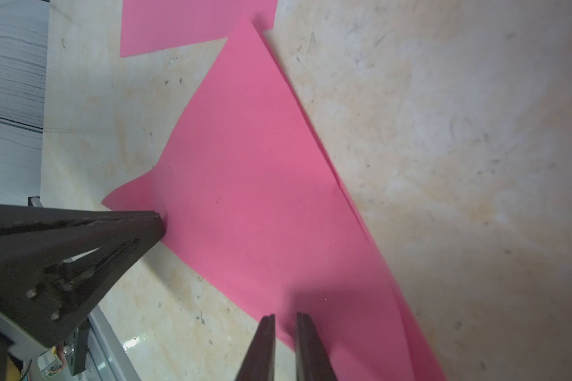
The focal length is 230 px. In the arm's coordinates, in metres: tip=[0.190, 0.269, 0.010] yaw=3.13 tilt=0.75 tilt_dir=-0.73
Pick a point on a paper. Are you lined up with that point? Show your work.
Paper: at (243, 188)
Spot straight below the gripper: (292, 317)
Offset right in the picture ≈ -0.029 m
Offset up in the picture ≈ 0.052 m
Picture right, in the arm's axes = (cos(yaw), sin(yaw)) = (cos(3.13), sin(3.13)) = (-1.000, 0.012)
Picture up, in the arm's axes = (-sin(yaw), cos(yaw)) = (-0.012, -1.000)
Move = offset right · picture right + offset up · picture up = -0.029 · (-1.000, 0.012) + 0.052 · (-0.012, -1.000) = (0.028, -0.052) m
New position = tip + move = (0.190, 0.269) + (0.028, -0.052) = (0.218, 0.217) m
Length of the move = √(0.028² + (-0.052)²) = 0.059 m
Lined up (within 0.02 m)? 0.059 ≥ 0.02, so no
